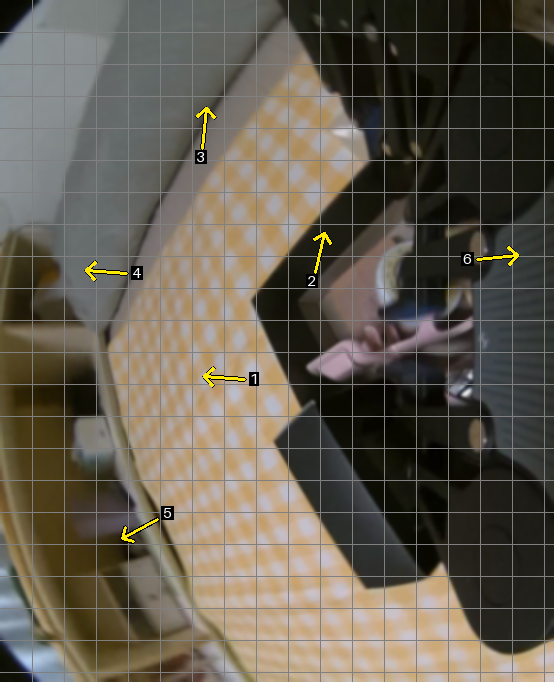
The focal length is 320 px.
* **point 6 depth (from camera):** 1.9 inches
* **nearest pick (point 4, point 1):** point 1
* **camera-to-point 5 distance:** 20.0 inches
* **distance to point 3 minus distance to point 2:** 7.3 inches
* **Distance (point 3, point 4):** 14.3 inches
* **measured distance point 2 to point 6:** 5.9 inches
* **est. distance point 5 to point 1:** 20.1 inches
